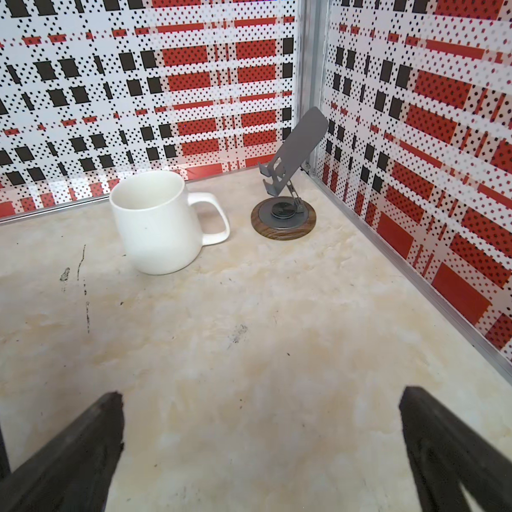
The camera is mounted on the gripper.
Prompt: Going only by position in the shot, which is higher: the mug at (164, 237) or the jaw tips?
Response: The mug at (164, 237).

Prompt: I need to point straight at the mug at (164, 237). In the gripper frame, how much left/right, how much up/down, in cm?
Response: left 10.2, down 4.1

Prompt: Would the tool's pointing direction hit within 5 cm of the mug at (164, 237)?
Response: No.

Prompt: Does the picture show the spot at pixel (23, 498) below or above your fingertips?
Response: Below.

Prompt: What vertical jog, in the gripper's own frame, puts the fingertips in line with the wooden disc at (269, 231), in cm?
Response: down 6.6

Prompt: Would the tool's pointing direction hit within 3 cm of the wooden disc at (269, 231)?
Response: No.

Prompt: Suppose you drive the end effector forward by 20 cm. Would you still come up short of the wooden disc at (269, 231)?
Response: Yes.

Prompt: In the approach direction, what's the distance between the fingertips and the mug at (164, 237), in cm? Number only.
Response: 22.3

